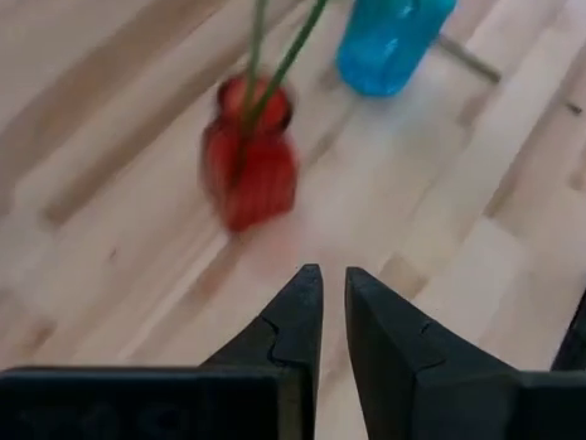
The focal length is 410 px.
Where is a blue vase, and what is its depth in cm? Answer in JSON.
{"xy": [400, 15], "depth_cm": 26.3}
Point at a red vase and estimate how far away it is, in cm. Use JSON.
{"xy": [248, 192], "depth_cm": 23.3}
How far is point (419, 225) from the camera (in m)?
0.301
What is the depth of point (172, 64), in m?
0.312
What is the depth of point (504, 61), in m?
0.364
